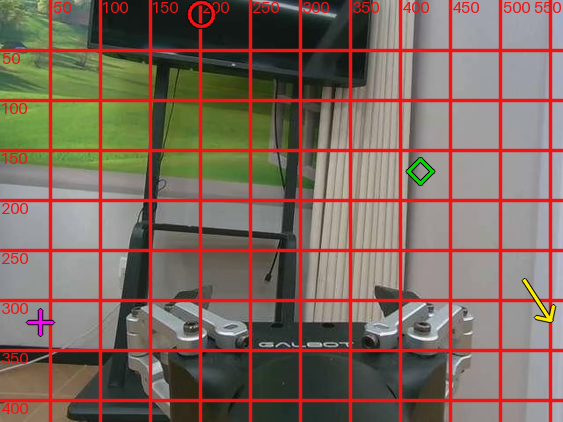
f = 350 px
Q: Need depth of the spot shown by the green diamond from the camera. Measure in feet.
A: 4.3ft
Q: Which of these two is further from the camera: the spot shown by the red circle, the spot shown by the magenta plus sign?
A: the spot shown by the magenta plus sign
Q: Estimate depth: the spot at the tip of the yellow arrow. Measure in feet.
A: 2.3ft
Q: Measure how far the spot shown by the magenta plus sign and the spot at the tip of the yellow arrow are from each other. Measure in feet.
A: 5.5ft
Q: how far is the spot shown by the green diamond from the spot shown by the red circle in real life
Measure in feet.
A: 3.2ft
